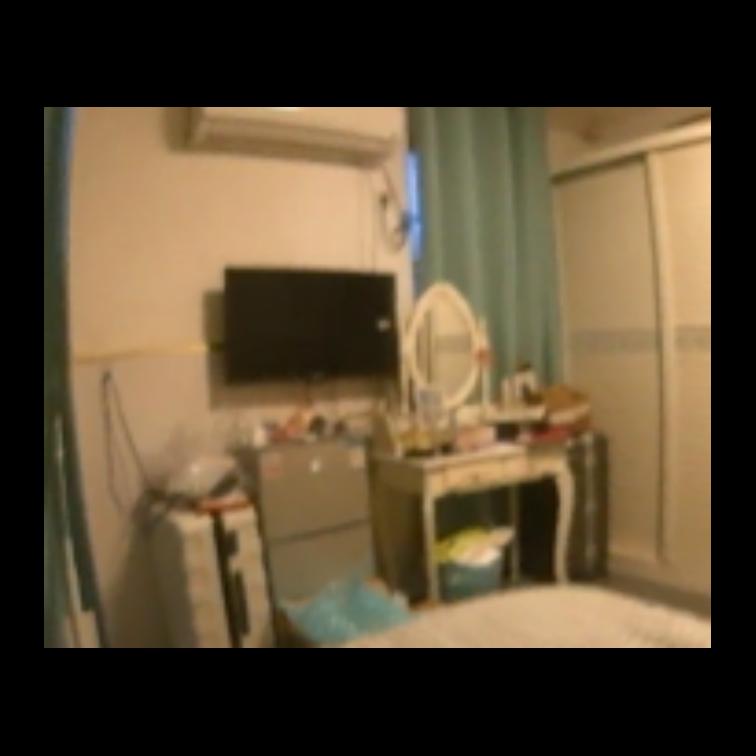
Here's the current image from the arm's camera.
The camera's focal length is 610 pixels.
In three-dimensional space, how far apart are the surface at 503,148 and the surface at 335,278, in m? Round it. about 1.2 m
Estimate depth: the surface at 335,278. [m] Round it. about 2.4 m
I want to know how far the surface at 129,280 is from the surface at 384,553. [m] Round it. about 1.4 m
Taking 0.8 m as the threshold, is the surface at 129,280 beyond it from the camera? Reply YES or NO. YES
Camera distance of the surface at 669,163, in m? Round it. about 2.4 m
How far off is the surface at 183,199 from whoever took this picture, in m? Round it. about 2.1 m
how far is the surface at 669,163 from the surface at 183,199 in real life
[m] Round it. about 2.0 m
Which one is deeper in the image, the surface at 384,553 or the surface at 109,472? the surface at 384,553
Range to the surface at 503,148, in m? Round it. about 2.9 m
